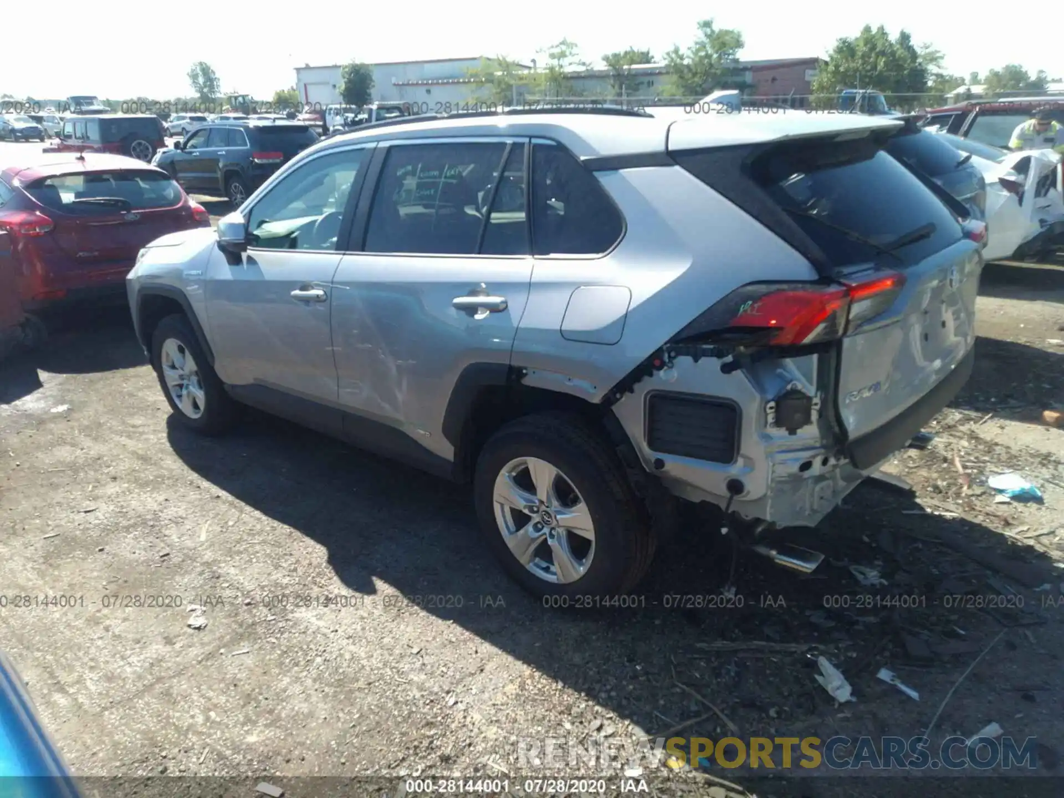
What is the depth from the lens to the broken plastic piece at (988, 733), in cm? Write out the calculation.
Opposite edges: (970, 743), (999, 724)
Actual span across the line of sight ≈ 11.8 cm
Span in the image = sqrt((999 - 970)^2 + (743 - 724)^2) = 35 px
Focal length ≈ 820 px
Distance = focal length * actual span / span in the image = 820 * 11.8 / 35 = 276.5 cm
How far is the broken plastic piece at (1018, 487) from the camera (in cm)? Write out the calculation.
Opposite edges: (990, 475), (1042, 503)
Actual span across the line of sight ≈ 31.0 cm
Span in the image = sqrt((1042 - 990)^2 + (503 - 475)^2) = 59 px
Distance = focal length * actual span / span in the image = 820 * 31.0 / 59 = 430.8 cm
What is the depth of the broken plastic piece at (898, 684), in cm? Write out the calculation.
Opposite edges: (878, 671), (919, 697)
Actual span across the line of sight ≈ 17.9 cm
Span in the image = sqrt((919 - 878)^2 + (697 - 671)^2) = 49 px
Distance = focal length * actual span / span in the image = 820 * 17.9 / 49 = 299.6 cm
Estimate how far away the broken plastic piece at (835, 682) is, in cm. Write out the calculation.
Opposite edges: (817, 659), (854, 700)
Actual span across the line of sight ≈ 20.4 cm
Span in the image = sqrt((854 - 817)^2 + (700 - 659)^2) = 55 px
Distance = focal length * actual span / span in the image = 820 * 20.4 / 55 = 304.1 cm
